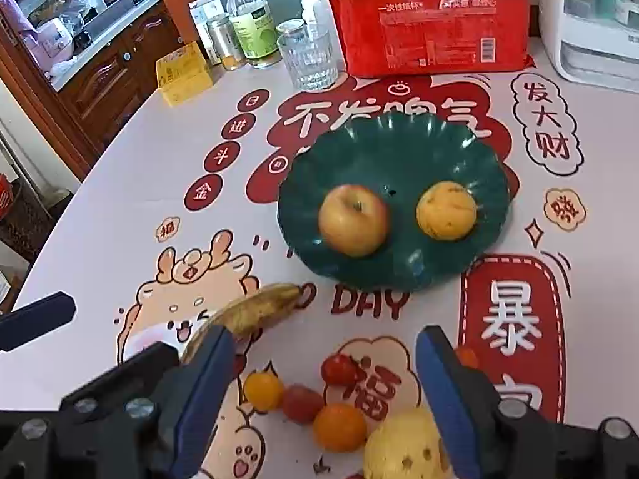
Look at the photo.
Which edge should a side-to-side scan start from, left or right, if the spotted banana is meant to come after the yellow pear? right
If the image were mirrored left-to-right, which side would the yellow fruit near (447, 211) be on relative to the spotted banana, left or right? left
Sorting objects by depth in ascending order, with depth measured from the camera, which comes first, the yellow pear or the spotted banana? the yellow pear
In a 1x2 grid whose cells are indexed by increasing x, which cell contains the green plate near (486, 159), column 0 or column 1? column 1
